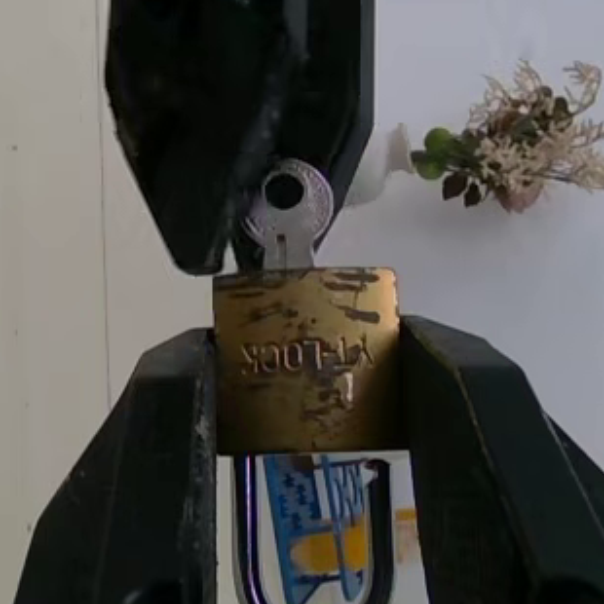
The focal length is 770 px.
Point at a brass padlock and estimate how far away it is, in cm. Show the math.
Location: (308, 359)
Endpoints: (305, 269), (310, 452)
Apparent span = sqrt((310 - 305)**2 + (452 - 269)**2) = 183 px
Actual span ~ 2.3 cm
Depth = focal length * actual span / apparent span = 770 * 2.3 / 183 = 9.7 cm
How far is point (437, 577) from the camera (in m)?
0.082
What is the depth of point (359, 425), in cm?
9.4
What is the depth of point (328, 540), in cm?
54.8
